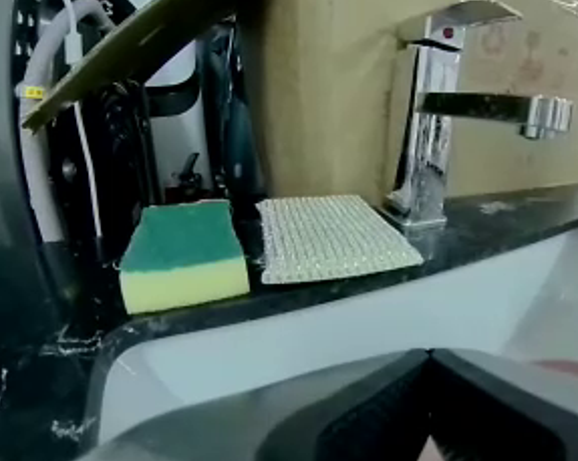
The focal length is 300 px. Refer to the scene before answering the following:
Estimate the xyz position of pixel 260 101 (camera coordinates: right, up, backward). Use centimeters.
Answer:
(-3.7, 14.0, -33.3)

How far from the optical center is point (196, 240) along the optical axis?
0.18 metres

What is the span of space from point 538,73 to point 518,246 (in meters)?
0.21

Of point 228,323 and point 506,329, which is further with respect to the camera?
point 506,329

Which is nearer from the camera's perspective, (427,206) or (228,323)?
(228,323)

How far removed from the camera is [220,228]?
0.20 meters

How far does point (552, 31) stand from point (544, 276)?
28.7 cm

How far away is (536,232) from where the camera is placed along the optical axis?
213mm

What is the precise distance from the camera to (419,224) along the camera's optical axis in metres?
0.23

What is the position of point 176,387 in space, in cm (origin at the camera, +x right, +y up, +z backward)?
(-6.9, -8.9, -18.0)

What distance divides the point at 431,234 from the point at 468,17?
169 millimetres

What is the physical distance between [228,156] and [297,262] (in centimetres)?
123.6

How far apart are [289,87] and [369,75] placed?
0.08m

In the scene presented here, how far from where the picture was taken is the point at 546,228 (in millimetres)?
216

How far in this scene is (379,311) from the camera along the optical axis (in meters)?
0.20

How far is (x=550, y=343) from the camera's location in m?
0.24

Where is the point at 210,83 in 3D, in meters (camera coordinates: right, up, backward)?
(-0.440, 0.727, -1.540)

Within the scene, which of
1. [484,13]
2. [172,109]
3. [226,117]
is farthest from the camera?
[226,117]

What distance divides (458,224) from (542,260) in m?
0.11

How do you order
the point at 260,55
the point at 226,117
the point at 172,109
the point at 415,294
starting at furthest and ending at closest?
1. the point at 226,117
2. the point at 172,109
3. the point at 260,55
4. the point at 415,294

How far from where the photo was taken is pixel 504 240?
207 millimetres

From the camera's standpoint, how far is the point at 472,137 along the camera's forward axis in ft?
0.89

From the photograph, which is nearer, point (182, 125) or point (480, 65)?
point (480, 65)
